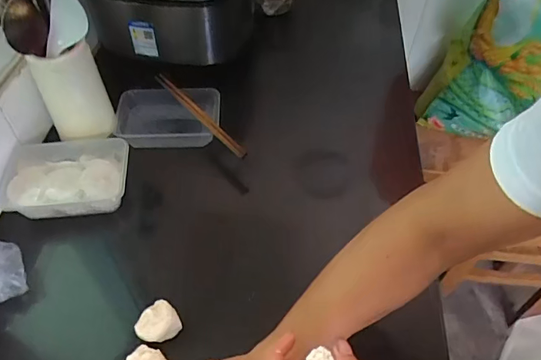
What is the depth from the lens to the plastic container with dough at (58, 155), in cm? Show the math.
Opposite edges: (1, 184), (126, 173)
Actual span parallel to the image plane: about 17.5 cm
Span in the image = sqrt((126 - 1)^2 + (184 - 173)^2) = 125 px
Focal length: about 450 px
Distance from the camera = focal length * actual span / span in the image = 450 * 17.5 / 125 = 63.0 cm
